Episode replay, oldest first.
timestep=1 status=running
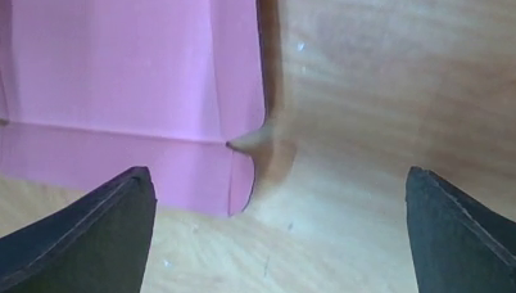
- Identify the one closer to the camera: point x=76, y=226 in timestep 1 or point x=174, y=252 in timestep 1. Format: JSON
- {"answer": "point x=76, y=226 in timestep 1"}
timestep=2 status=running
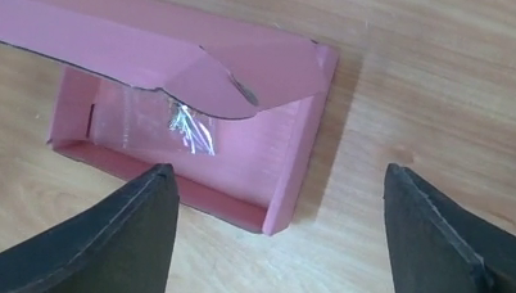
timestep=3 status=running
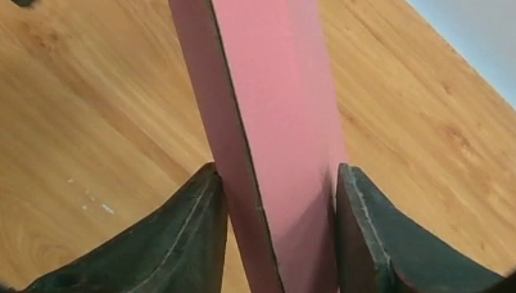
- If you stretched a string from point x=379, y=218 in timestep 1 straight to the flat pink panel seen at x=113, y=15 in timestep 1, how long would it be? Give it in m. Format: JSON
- {"answer_m": 0.115}
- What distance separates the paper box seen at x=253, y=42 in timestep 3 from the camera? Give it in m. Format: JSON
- {"answer_m": 0.112}
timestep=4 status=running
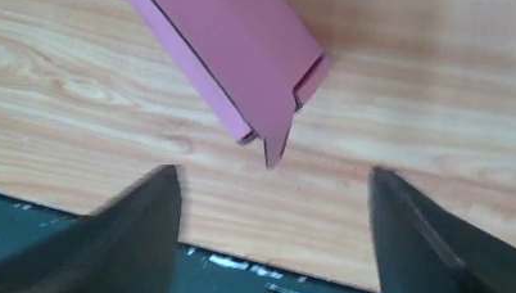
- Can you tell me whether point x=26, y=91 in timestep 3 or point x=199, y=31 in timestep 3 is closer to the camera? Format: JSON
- {"answer": "point x=199, y=31 in timestep 3"}
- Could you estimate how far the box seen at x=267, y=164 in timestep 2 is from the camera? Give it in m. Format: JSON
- {"answer_m": 0.254}
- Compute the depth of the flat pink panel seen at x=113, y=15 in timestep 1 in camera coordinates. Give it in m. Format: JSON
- {"answer_m": 0.196}
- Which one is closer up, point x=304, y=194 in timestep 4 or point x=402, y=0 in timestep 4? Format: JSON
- {"answer": "point x=402, y=0 in timestep 4"}
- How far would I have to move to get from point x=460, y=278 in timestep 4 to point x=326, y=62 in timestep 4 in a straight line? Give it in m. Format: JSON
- {"answer_m": 0.176}
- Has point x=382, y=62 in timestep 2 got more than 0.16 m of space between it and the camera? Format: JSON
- {"answer": true}
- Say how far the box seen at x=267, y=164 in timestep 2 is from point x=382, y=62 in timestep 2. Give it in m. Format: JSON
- {"answer_m": 0.069}
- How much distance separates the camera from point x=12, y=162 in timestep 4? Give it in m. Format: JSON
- {"answer_m": 0.316}
